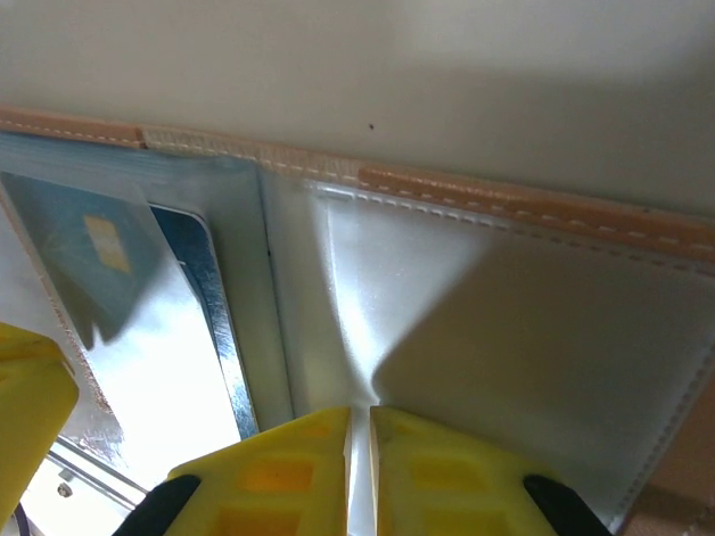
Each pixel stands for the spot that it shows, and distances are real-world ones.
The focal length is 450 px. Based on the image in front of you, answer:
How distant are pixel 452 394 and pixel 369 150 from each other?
4.2cm

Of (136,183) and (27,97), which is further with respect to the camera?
(27,97)

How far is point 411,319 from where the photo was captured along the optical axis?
0.070m

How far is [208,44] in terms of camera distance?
0.065 metres

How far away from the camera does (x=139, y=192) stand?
0.233ft

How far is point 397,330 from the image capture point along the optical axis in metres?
0.073

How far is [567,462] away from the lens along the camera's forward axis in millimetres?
72

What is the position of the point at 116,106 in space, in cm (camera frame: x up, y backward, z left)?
(2.9, -8.1, 4.4)

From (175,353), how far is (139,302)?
13mm

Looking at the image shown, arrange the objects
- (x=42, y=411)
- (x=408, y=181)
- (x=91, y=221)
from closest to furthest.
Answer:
(x=408, y=181)
(x=91, y=221)
(x=42, y=411)

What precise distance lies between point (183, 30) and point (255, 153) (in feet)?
0.067

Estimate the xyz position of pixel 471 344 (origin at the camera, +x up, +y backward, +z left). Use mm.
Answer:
(-12, -68, -17)

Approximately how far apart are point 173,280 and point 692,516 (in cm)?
9.1

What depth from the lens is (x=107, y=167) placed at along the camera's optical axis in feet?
0.238

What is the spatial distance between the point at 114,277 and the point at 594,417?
8.8 centimetres

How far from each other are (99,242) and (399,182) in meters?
0.059

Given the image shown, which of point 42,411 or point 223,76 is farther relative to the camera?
point 42,411

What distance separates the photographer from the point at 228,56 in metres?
0.065

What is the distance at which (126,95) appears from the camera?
0.078 meters

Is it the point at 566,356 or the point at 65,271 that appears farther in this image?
the point at 65,271

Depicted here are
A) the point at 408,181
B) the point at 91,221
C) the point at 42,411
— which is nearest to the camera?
the point at 408,181

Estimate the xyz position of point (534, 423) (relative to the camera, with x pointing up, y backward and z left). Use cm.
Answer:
(-2.5, -7.0, -2.8)

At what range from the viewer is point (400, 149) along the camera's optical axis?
60 mm
